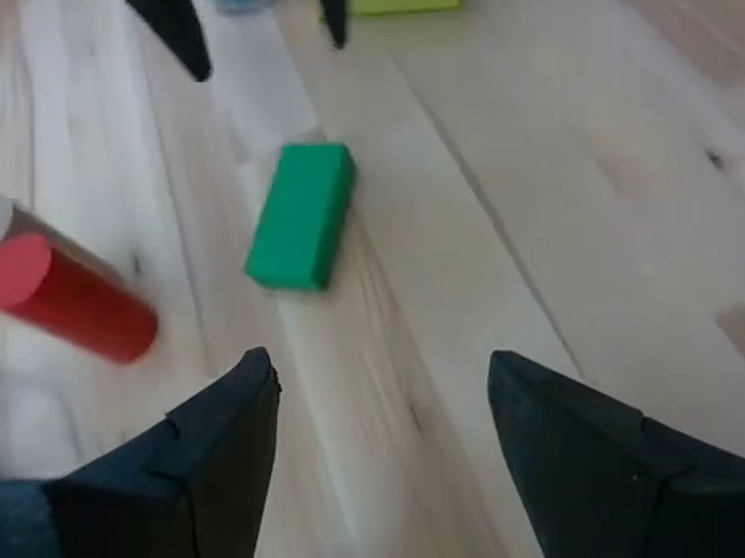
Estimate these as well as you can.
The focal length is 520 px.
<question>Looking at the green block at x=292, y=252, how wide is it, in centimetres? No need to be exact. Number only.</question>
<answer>3</answer>
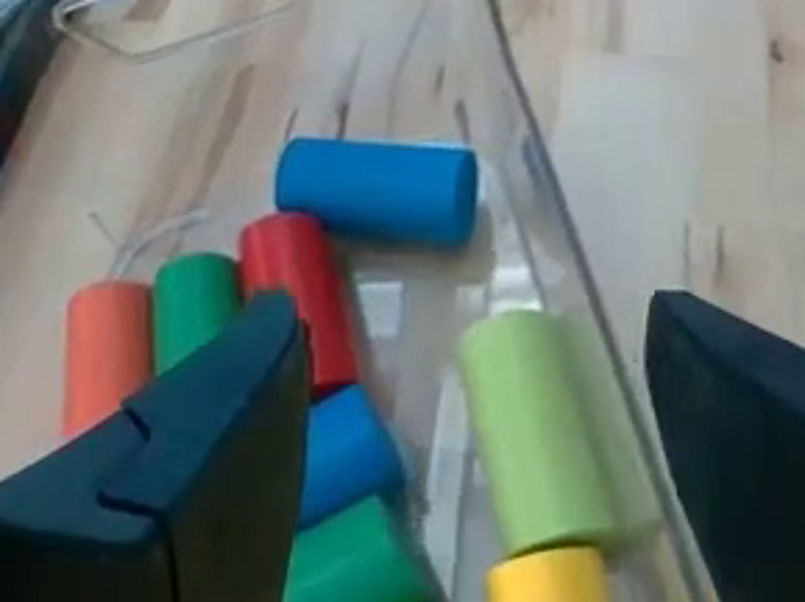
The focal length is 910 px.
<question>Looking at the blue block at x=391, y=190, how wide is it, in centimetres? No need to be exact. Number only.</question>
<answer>3</answer>
